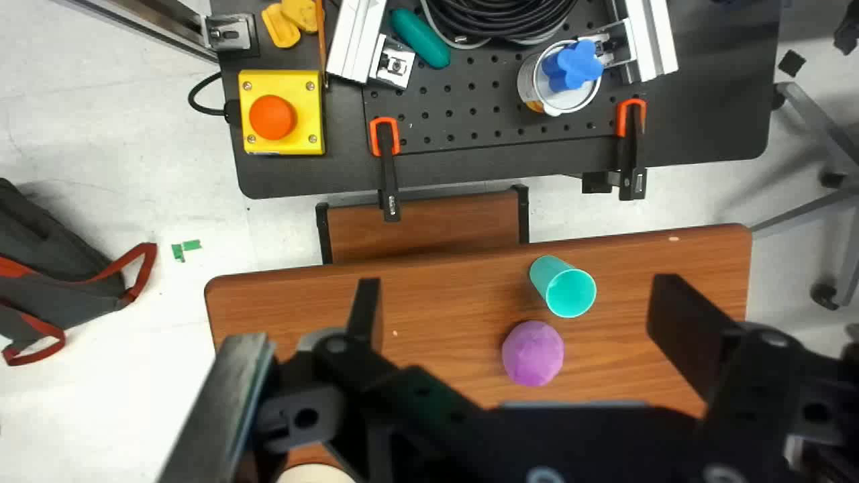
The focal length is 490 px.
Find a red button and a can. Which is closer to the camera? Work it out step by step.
Red button: pixel (282, 111), depth: about 42.5 cm
Can: pixel (560, 94), depth: about 46.9 cm
Depths: 42.5 < 46.9
Closer to the camera: red button
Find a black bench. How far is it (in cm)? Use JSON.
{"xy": [470, 168], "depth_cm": 54.9}
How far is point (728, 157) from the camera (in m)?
0.57
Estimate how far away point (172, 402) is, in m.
1.30
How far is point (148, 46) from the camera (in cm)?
109.5
